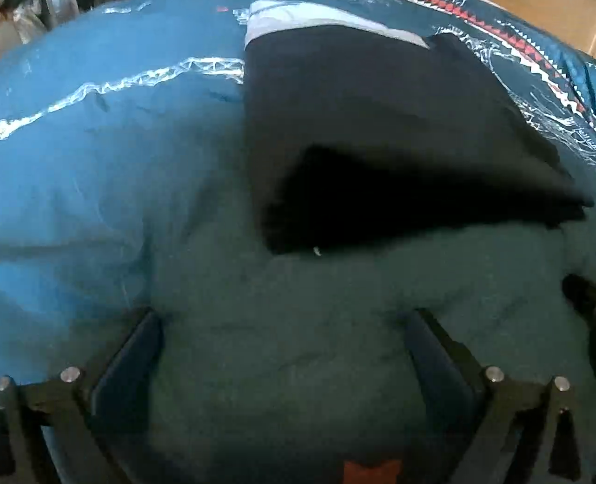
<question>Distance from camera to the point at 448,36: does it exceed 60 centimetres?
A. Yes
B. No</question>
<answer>B.</answer>
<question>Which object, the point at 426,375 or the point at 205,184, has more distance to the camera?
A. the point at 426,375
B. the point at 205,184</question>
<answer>B.</answer>
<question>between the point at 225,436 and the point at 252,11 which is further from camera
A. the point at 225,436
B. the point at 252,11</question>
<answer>B.</answer>
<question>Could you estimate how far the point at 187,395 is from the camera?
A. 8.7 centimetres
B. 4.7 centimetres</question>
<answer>A.</answer>
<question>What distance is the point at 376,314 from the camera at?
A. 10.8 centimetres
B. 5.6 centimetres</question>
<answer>A.</answer>
